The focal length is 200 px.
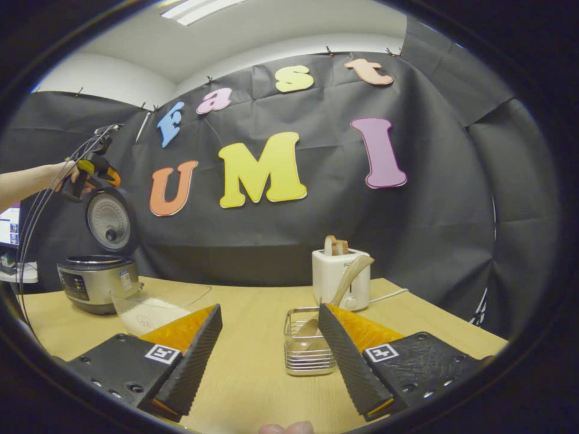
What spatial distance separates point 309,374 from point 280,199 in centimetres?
63.6

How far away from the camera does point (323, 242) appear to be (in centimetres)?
69.7

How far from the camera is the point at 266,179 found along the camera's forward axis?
763 mm

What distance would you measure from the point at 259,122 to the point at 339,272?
78.4 centimetres

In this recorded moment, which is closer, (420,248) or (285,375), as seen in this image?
(285,375)

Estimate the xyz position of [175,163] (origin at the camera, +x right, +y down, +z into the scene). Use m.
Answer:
(-0.598, -0.346, 0.913)

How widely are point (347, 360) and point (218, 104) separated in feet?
4.11

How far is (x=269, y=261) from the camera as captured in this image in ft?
2.39

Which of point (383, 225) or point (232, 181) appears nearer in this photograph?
point (383, 225)

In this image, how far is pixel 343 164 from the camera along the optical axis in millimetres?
692

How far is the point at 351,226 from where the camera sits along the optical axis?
0.68 m

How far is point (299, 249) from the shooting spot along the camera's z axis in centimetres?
70.9

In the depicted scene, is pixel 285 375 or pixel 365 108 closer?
pixel 285 375

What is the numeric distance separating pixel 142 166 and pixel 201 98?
63.0 cm

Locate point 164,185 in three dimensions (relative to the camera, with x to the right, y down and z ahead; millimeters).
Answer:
(-664, -213, 909)

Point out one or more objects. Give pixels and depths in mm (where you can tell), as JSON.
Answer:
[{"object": "table", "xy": [252, 361], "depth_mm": 253}, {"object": "wooden spoon", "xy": [345, 283], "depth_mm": 331}, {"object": "wire chopstick holder", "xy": [307, 346]}, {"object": "rice cooker", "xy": [94, 279]}]

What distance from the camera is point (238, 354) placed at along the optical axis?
275 mm

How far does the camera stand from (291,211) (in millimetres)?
725
